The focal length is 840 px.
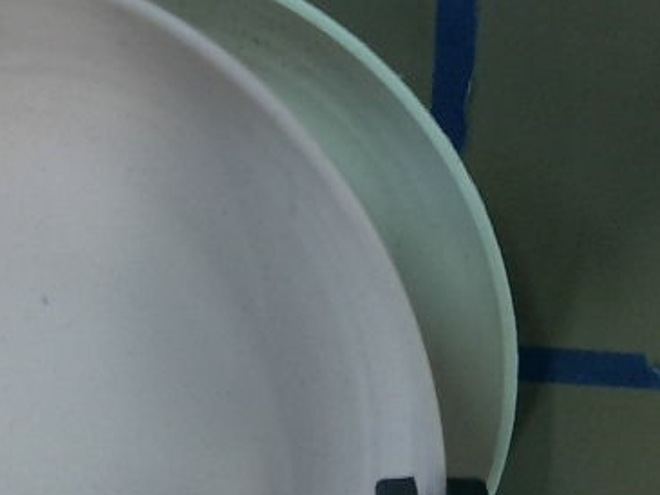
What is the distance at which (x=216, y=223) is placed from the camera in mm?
180

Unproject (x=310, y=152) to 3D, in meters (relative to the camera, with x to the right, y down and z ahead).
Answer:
(-0.004, -0.019, 0.167)

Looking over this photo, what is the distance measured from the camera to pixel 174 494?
192 mm

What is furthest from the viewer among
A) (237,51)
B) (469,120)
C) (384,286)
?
(469,120)

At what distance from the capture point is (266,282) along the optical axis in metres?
0.178

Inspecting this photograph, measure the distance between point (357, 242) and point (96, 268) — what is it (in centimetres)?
6.1

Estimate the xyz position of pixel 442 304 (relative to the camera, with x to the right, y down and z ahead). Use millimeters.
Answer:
(26, 13, 194)

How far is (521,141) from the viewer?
208 millimetres

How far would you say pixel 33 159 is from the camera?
0.184m

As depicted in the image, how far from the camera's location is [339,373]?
173 millimetres

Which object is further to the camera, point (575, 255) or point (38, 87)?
point (575, 255)

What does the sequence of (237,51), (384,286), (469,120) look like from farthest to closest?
1. (469,120)
2. (237,51)
3. (384,286)

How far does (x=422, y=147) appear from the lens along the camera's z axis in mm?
186

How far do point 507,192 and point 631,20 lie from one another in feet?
0.167

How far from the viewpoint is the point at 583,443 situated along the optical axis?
22.6cm

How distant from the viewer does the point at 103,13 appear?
16.8 centimetres

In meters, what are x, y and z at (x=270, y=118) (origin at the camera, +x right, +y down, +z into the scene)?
(-0.012, -0.026, 0.168)

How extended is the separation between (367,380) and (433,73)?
0.082m

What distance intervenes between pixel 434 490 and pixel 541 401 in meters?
0.076

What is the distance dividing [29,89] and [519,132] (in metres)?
0.115

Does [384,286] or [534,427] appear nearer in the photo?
[384,286]

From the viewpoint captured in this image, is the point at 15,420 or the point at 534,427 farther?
the point at 534,427

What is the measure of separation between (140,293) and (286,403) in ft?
0.134
